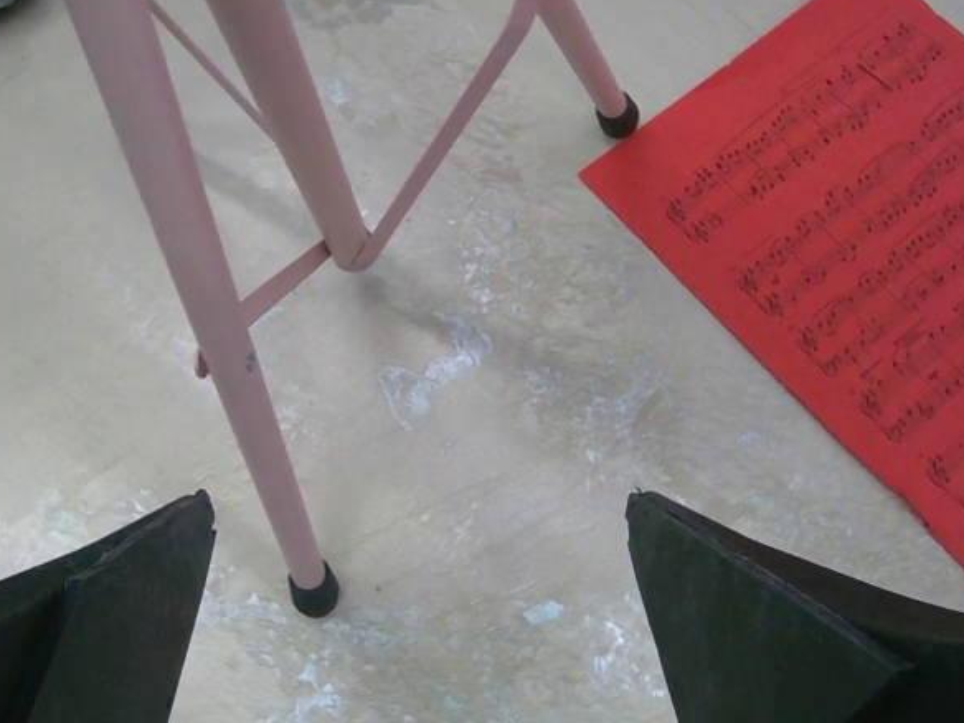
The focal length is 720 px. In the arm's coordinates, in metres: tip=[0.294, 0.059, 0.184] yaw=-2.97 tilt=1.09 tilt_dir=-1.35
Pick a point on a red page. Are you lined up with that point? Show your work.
Red page: pixel (907, 278)
Where the gripper would land, going straight down: (456, 560)
Offset right in the image ≈ 0.213 m
Offset up in the image ≈ 0.122 m
Image right, in the arm's axes = (cos(yaw), sin(yaw)) = (cos(-2.97), sin(-2.97)) = (-0.985, -0.171)
Image up, in the arm's axes = (-sin(yaw), cos(yaw)) = (0.171, -0.985)
Move = offset right × image right + offset up × image up = 0.213 × (-0.985, -0.171) + 0.122 × (0.171, -0.985) = (-0.189, -0.157) m
New position = tip + move = (0.294, 0.059) + (-0.189, -0.157) = (0.105, -0.098) m
Length of the move = √((-0.189)² + (-0.157)²) = 0.246 m
Lined up (within 0.02 m)? 0.246 ≥ 0.02, so no
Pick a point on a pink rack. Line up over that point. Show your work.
Pink rack: pixel (198, 261)
Where the gripper would land, going straight down: (456, 560)
Offset right in the image ≈ -0.049 m
Offset up in the image ≈ 0.054 m
Image right, in the arm's axes = (cos(yaw), sin(yaw)) = (cos(-2.97), sin(-2.97)) = (-0.985, -0.171)
Image up, in the arm's axes = (-sin(yaw), cos(yaw)) = (0.171, -0.985)
Move = offset right × image right + offset up × image up = -0.049 × (-0.985, -0.171) + 0.054 × (0.171, -0.985) = (0.057, -0.045) m
New position = tip + move = (0.294, 0.059) + (0.057, -0.045) = (0.351, 0.014) m
Length of the move = √(0.057² + (-0.045)²) = 0.073 m
Lined up before the move (within 0.02 m)? 0.073 ≥ 0.02, so no
